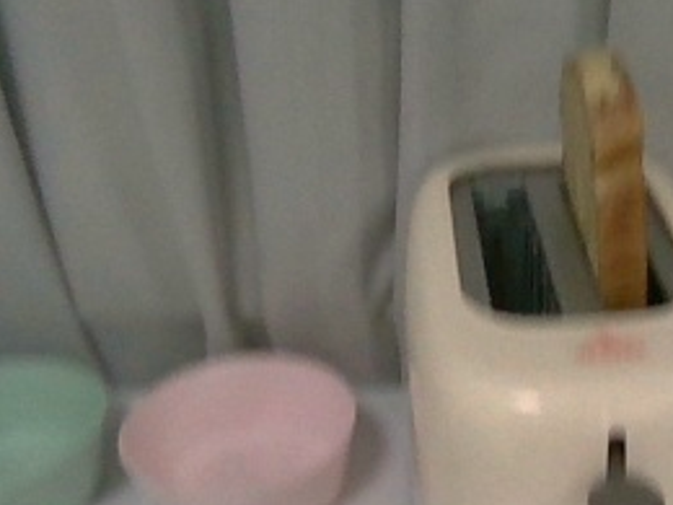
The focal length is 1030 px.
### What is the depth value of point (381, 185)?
Point (381, 185) sits about 53 cm away.

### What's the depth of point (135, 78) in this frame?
It's about 51 cm away.

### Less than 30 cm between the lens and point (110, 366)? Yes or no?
No

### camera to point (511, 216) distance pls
It's about 47 cm away.

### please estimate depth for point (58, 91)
The camera is 53 cm from point (58, 91).

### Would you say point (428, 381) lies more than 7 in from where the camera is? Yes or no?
Yes

